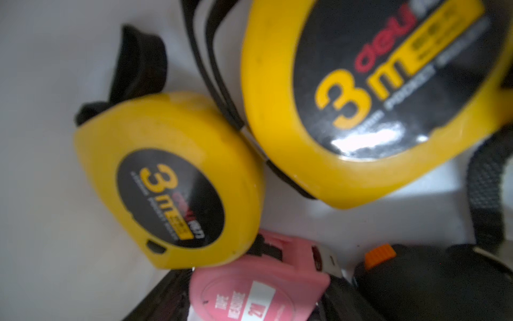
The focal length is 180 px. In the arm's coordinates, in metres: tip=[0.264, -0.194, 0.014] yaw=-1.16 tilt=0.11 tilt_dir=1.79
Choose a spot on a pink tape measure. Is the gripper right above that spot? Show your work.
Pink tape measure: pixel (250, 291)
Where the gripper would land: (253, 269)
Gap right in the picture ≈ 0.001 m
Gap up in the picture ≈ 0.014 m, after correcting for the viewing angle (in raw pixels, the point is below the landing spot)
Picture right, in the arm's axes = (cos(yaw), sin(yaw)) = (cos(-1.16), sin(-1.16)) = (0.399, -0.917)
Picture up, in the arm's axes = (-sin(yaw), cos(yaw)) = (0.917, 0.399)
Move = gap right · picture right + gap up · picture up = 0.001 · (0.399, -0.917) + 0.014 · (0.917, 0.399) = (0.013, 0.005) m
New position = tip + move = (0.264, -0.194) + (0.013, 0.005) = (0.277, -0.189) m
Distance to move = √(0.013² + 0.005²) = 0.014 m
Lined up (within 0.02 m)? 0.014 < 0.02, so yes
